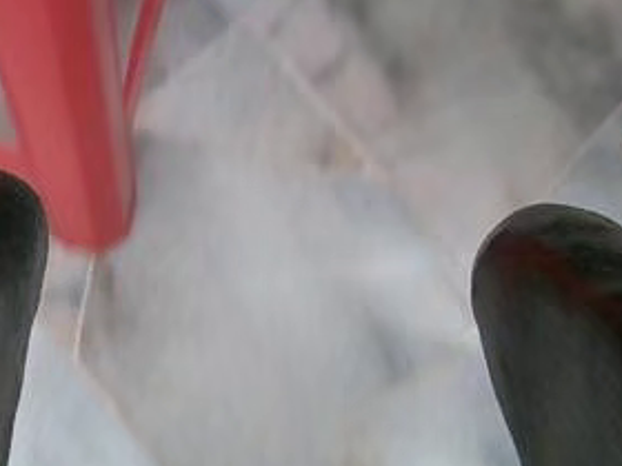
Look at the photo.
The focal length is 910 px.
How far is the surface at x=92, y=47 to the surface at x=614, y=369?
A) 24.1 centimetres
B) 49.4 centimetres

B) 49.4 centimetres

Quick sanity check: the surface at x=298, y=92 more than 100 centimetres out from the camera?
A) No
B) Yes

A) No

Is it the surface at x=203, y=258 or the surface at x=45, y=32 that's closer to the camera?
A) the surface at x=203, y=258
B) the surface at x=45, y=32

B) the surface at x=45, y=32

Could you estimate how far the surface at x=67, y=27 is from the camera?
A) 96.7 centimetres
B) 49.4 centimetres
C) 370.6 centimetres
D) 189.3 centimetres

B) 49.4 centimetres

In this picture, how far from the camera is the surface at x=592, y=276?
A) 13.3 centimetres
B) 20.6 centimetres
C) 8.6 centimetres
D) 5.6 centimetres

C) 8.6 centimetres

